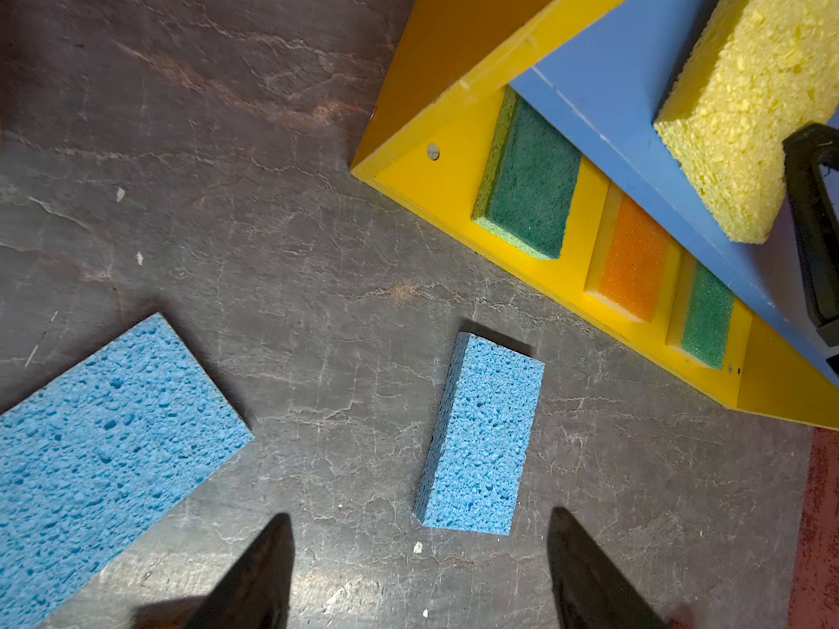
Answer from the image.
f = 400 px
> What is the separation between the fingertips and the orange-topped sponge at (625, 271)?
It's 302 mm.
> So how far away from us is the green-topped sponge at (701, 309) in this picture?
Roughly 390 mm from the viewpoint.
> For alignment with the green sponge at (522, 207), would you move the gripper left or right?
I'm going with right.
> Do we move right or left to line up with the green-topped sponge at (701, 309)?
Right!
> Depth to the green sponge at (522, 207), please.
277 mm, roughly.
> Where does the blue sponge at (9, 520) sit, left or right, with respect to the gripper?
Left, no doubt.
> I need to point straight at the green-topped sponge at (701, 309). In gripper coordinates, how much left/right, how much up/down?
You'd move 276 mm right and 92 mm down.
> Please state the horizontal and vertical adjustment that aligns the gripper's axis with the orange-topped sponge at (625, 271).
Move 173 mm right and 40 mm down.
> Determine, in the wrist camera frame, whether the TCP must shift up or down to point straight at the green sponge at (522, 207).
Shift up.
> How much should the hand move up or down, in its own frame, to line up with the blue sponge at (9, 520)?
It's 59 mm down in the gripper's frame.
